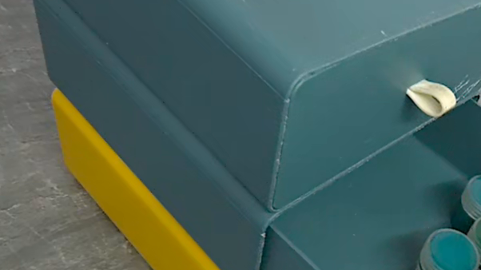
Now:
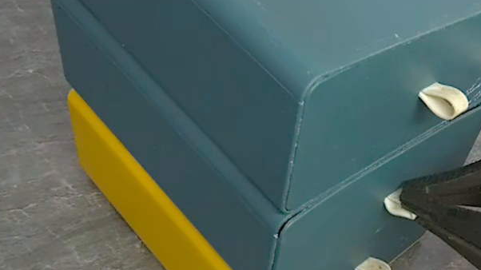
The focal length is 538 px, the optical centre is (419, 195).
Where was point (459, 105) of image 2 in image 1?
[447, 102]
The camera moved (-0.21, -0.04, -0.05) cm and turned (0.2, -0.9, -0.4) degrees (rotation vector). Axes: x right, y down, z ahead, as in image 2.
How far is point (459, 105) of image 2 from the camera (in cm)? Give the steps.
Match in image 1: (447, 102)
Lens distortion: small, but non-square pixels can throw off triangulation
Depth ~ 27.7 cm
